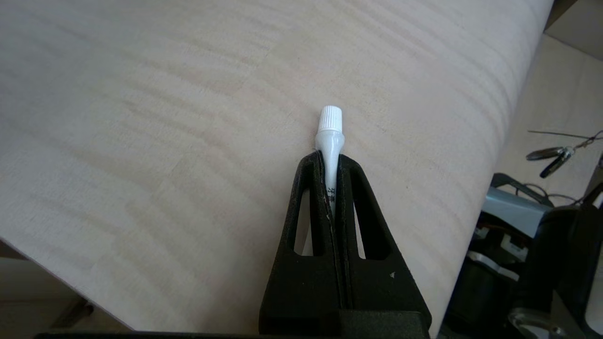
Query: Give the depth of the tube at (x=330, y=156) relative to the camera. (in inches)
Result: 4.7
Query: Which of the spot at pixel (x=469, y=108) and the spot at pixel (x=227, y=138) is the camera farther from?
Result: spot at pixel (x=469, y=108)
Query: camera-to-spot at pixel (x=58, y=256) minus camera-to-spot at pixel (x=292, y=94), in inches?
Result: -1.3
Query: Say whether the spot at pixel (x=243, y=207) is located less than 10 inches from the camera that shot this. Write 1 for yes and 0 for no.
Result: 1
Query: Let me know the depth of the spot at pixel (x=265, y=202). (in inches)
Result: 4.8
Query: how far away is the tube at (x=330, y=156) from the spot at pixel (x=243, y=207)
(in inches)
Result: 1.5
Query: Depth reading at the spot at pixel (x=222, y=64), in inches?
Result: 5.5
